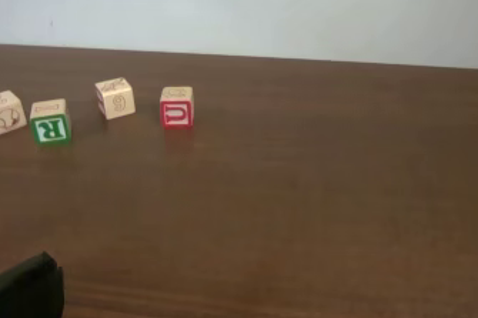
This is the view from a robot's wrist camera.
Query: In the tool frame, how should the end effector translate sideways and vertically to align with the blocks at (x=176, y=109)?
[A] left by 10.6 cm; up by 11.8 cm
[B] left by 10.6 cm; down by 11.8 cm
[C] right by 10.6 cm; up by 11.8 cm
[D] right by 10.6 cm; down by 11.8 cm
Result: B
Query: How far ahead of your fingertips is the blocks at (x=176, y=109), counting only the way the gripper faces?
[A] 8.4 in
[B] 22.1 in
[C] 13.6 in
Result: C
